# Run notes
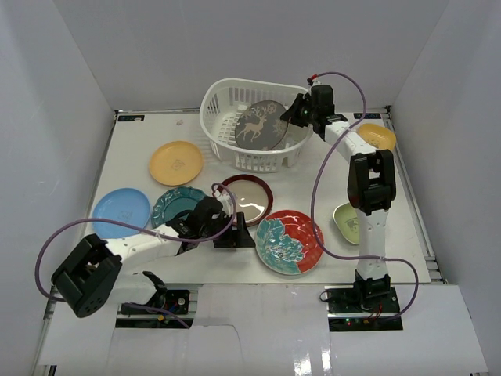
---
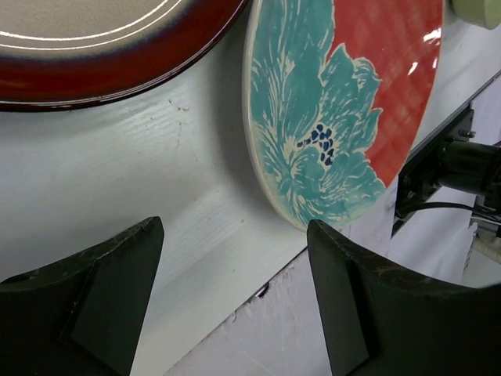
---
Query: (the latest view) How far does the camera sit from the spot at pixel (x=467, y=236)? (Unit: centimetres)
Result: 72.5
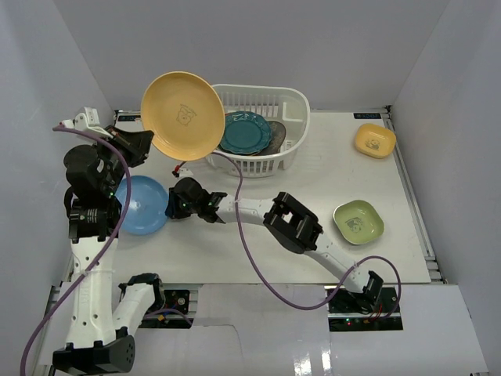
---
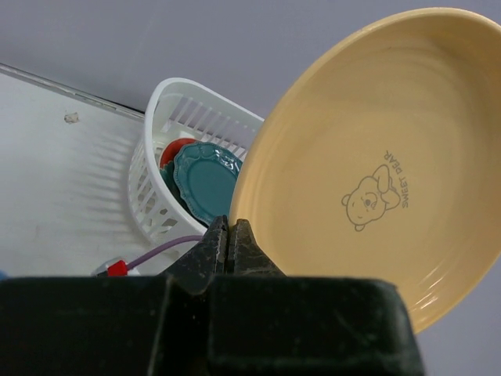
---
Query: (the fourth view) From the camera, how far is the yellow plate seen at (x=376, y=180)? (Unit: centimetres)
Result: 18.1
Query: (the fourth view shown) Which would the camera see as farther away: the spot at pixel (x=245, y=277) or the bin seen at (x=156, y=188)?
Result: bin seen at (x=156, y=188)
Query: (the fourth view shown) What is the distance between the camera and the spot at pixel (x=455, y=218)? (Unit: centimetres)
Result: 20.8
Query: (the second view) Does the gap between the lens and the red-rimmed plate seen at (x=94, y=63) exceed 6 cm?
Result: Yes.
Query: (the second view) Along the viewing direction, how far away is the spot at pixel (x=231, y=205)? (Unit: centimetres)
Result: 19.7
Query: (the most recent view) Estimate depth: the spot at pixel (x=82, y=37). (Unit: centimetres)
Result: 53.5
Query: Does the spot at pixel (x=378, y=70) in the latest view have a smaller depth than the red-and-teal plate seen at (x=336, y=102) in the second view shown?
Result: Yes.
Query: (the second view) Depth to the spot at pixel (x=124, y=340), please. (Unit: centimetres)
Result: 10.7
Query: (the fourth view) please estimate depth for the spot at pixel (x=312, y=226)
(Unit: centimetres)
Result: 17.5
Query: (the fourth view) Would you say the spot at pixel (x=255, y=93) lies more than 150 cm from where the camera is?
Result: No.
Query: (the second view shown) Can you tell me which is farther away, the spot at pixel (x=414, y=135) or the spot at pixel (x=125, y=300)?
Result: spot at pixel (x=414, y=135)
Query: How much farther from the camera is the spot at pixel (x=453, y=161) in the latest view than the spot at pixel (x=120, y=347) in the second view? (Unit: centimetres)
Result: 9.3
